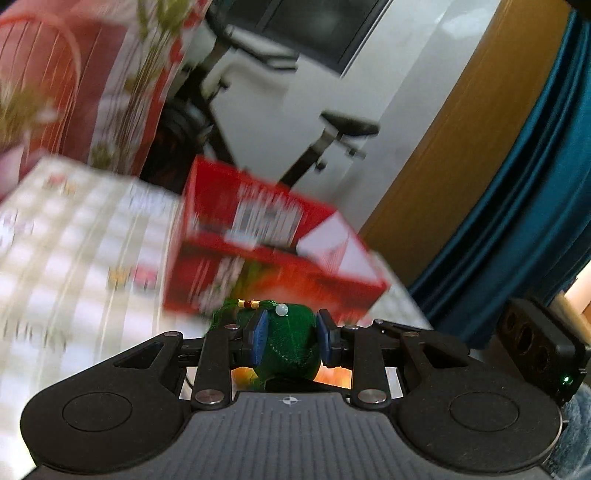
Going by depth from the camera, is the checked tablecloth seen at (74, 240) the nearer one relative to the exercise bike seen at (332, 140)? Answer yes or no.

Yes.

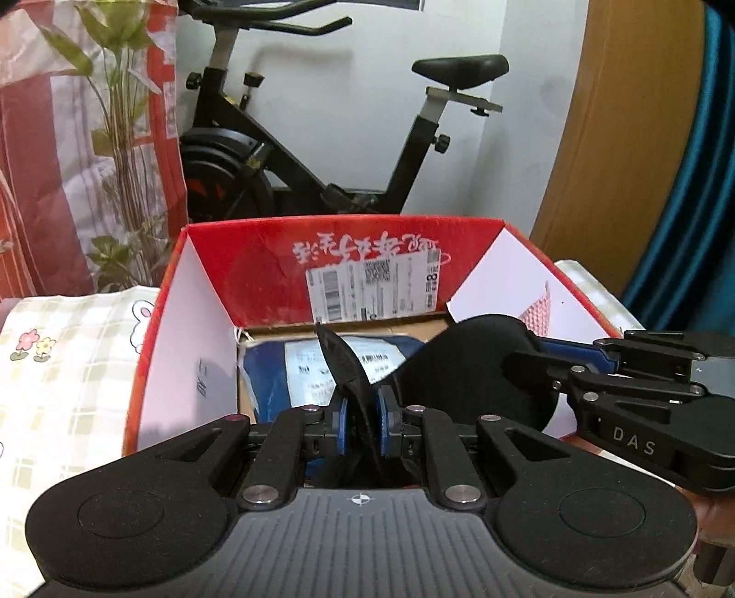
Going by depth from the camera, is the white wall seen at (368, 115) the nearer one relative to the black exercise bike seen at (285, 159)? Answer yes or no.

No.

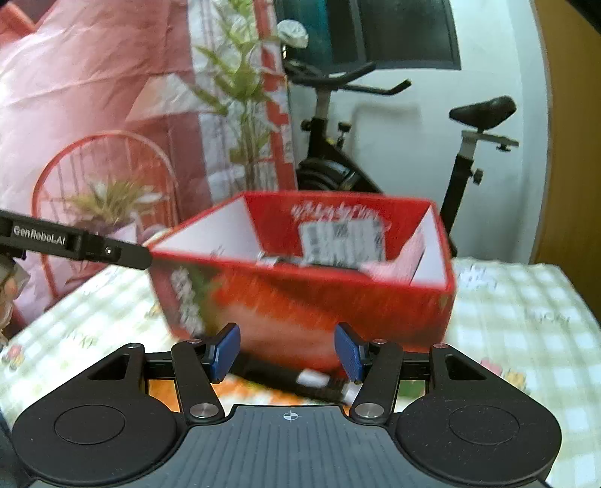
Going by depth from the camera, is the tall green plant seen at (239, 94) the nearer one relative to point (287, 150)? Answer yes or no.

Yes.

